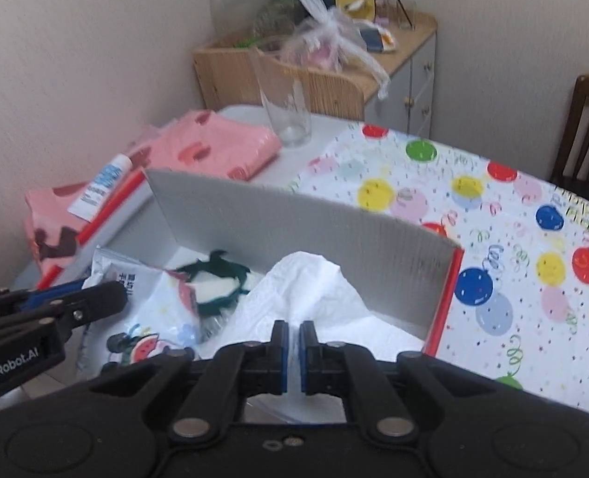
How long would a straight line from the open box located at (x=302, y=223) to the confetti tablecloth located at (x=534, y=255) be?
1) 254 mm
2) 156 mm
1)
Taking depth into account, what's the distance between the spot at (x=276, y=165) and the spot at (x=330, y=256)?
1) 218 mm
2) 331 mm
1)
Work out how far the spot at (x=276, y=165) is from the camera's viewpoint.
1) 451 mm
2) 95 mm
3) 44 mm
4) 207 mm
1)
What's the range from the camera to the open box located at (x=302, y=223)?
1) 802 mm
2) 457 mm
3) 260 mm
3)
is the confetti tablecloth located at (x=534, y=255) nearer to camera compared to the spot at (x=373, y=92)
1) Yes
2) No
1)
